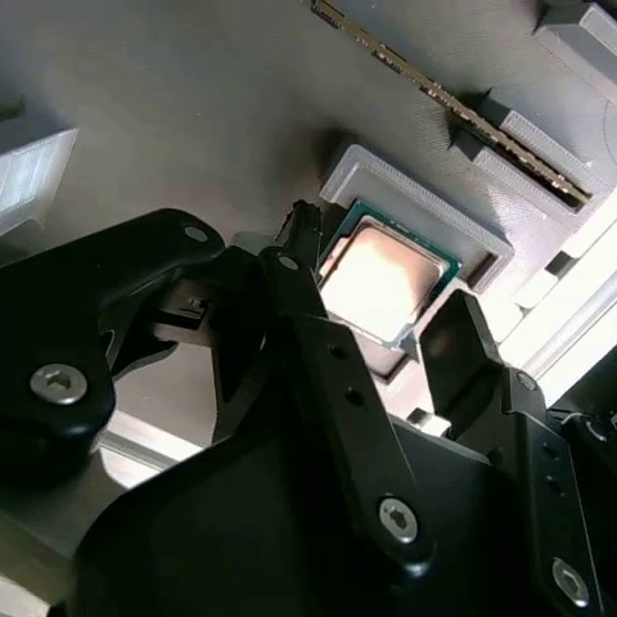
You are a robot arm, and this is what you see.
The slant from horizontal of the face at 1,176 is 90 degrees.
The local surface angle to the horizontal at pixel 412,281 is 1 degree.
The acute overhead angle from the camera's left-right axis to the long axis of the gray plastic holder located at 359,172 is 30 degrees.
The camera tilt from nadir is 30 degrees.
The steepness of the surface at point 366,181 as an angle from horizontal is 8 degrees.
